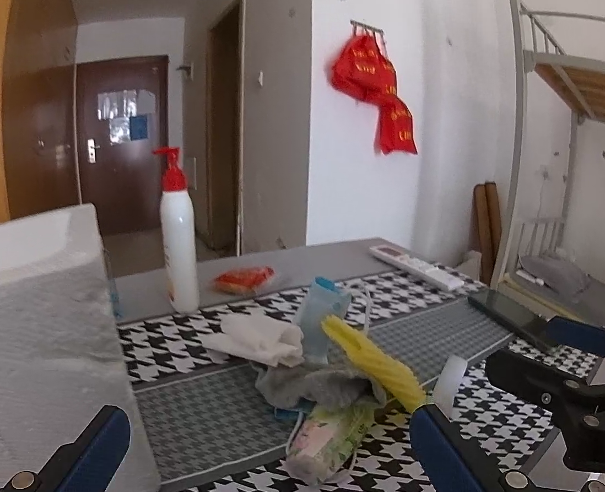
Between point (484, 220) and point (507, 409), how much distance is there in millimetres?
2259

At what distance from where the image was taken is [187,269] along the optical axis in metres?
0.375

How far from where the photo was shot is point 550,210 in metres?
1.836

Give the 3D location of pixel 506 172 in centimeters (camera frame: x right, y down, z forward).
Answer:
(152.6, -61.4, 219.2)

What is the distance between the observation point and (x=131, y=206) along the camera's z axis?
343.4cm

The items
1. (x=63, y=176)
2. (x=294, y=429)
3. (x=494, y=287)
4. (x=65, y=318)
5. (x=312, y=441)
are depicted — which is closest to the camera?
(x=65, y=318)

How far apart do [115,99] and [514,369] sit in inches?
155.04

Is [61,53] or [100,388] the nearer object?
[100,388]

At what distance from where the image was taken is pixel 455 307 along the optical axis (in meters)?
0.448

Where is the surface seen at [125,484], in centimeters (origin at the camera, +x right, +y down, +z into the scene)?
(-9.9, 13.1, 13.7)

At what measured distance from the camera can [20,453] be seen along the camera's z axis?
9.7 centimetres

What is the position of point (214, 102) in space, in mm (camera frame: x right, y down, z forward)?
(-681, -1211, 2561)

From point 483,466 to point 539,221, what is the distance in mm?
1952

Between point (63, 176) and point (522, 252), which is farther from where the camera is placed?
point (63, 176)

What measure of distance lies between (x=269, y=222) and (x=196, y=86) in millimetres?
1901

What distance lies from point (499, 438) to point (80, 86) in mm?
4044

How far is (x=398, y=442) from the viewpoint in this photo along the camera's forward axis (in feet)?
0.718

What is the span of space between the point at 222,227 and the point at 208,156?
638mm

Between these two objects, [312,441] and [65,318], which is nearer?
[65,318]

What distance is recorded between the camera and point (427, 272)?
52.1cm

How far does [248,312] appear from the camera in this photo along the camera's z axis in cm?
40.3

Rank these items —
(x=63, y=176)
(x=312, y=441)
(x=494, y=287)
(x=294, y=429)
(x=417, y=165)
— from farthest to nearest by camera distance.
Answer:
(x=63, y=176)
(x=417, y=165)
(x=494, y=287)
(x=294, y=429)
(x=312, y=441)

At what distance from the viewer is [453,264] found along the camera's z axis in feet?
7.332
